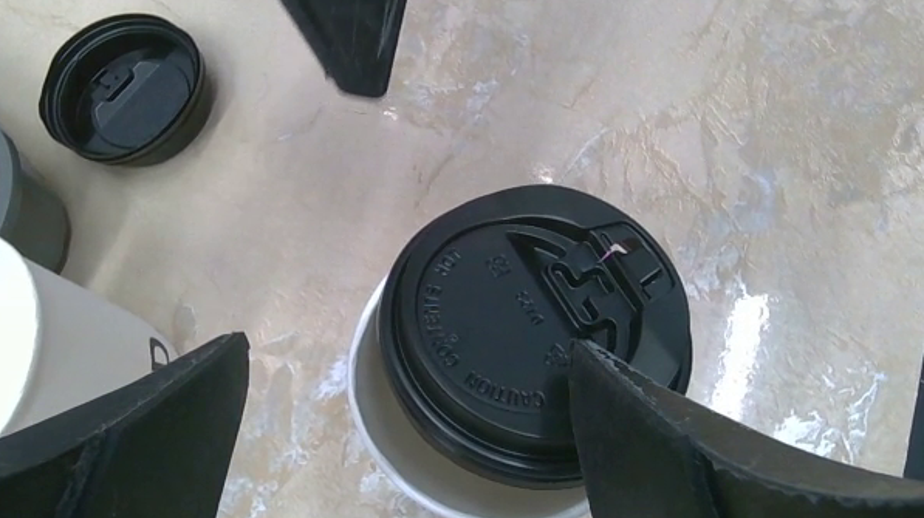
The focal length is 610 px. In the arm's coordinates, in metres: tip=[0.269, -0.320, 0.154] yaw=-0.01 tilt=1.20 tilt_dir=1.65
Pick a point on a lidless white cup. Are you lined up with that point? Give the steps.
Lidless white cup: pixel (462, 497)
Going straight down, the gripper lands at: (416, 363)
Offset right in the image ≈ 0.009 m
Offset up in the image ≈ -0.034 m
Image right, in the arm's axes = (cos(yaw), sin(yaw)) = (cos(-0.01), sin(-0.01)) = (1.000, -0.010)
Image up, in the arm's axes = (-sin(yaw), cos(yaw)) = (0.010, 1.000)
Move = offset right × image right + offset up × image up = 0.009 × (1.000, -0.010) + (-0.034) × (0.010, 1.000) = (0.009, -0.034) m
New position = tip + move = (0.269, -0.320) + (0.009, -0.034) = (0.278, -0.354) m
Length of the move = √(0.009² + (-0.034)²) = 0.035 m
Lined up (within 0.02 m)? 0.035 ≥ 0.02, so no
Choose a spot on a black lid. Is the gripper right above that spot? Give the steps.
Black lid: pixel (506, 280)
Going straight down, the gripper lands at: (416, 363)
Offset right in the image ≈ 0.024 m
Offset up in the image ≈ 0.023 m
Image right, in the arm's axes = (cos(yaw), sin(yaw)) = (cos(-0.01), sin(-0.01)) = (1.000, -0.010)
Image up, in the arm's axes = (-sin(yaw), cos(yaw)) = (0.010, 1.000)
Move = offset right × image right + offset up × image up = 0.024 × (1.000, -0.010) + 0.023 × (0.010, 1.000) = (0.024, 0.023) m
New position = tip + move = (0.269, -0.320) + (0.024, 0.023) = (0.293, -0.297) m
Length of the move = √(0.024² + 0.023²) = 0.033 m
Lined up (within 0.02 m)? 0.033 ≥ 0.02, so no
